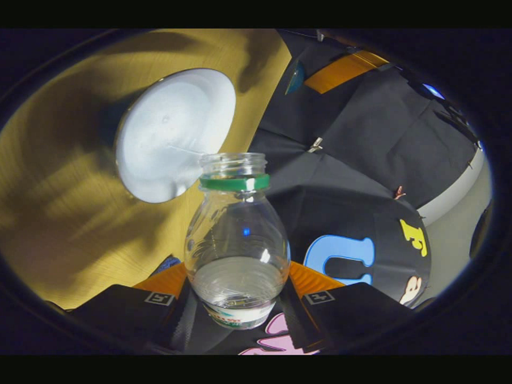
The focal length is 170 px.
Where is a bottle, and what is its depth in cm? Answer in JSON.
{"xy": [236, 240], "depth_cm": 8.4}
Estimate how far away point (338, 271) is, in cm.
47.1
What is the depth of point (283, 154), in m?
0.671
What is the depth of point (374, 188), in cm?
53.8
